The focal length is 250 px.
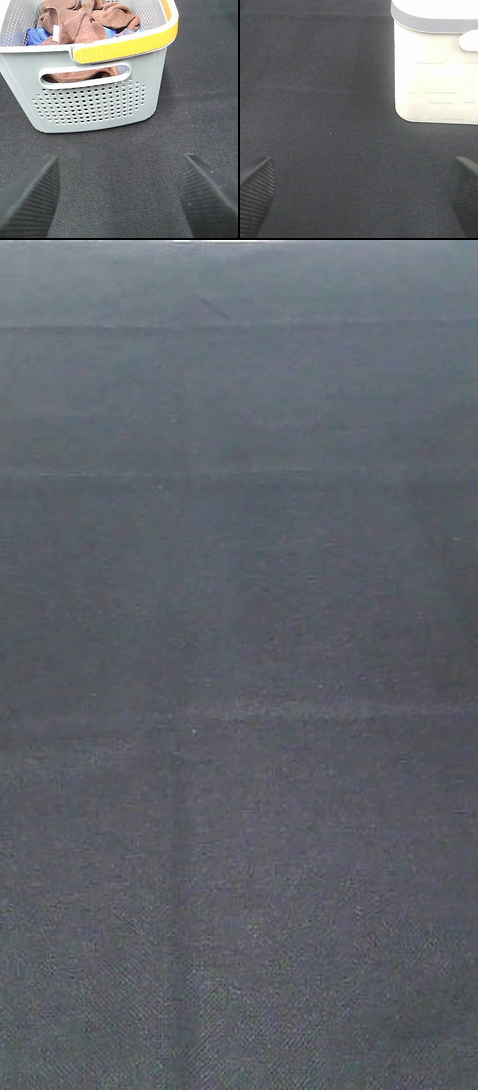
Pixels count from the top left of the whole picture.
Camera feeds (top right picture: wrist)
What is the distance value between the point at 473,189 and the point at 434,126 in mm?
332

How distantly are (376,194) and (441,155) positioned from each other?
4.74 inches

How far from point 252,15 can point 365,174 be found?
0.548 m

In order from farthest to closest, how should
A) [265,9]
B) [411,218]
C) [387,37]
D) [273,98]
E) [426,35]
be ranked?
[265,9] → [387,37] → [273,98] → [411,218] → [426,35]

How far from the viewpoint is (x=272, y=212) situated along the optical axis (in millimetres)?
348

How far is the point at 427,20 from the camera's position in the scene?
10.35 inches

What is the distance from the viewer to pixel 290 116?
448 millimetres

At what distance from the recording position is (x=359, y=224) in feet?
1.095

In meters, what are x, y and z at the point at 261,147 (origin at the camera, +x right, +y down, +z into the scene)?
(-0.159, 0.047, 0.411)

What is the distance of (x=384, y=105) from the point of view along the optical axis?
0.455 m

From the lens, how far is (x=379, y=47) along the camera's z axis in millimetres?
557

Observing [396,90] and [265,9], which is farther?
[265,9]

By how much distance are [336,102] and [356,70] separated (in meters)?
0.095

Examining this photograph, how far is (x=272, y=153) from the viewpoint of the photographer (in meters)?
0.404

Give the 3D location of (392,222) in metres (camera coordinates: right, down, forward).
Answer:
(0.044, 0.136, 0.333)

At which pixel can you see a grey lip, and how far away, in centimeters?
(450,23), 26.2 centimeters

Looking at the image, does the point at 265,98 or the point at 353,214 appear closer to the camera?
the point at 353,214

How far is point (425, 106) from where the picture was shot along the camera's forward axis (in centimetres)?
38.5
